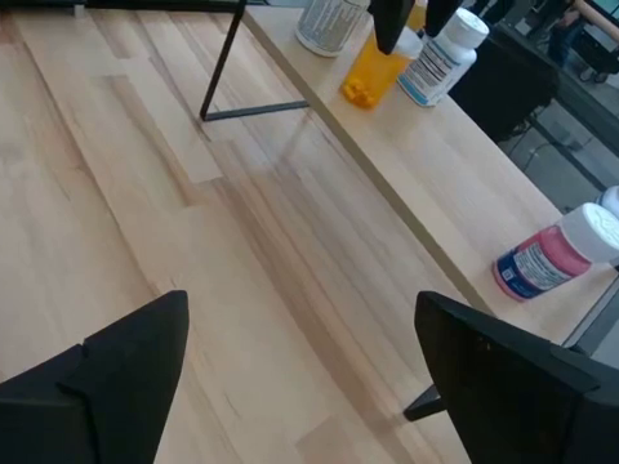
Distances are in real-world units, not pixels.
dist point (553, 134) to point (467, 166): 113.9 inches
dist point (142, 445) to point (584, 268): 12.3 inches
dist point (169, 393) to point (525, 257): 11.5 inches
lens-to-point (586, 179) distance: 109.1 inches
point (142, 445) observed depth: 2.9 inches
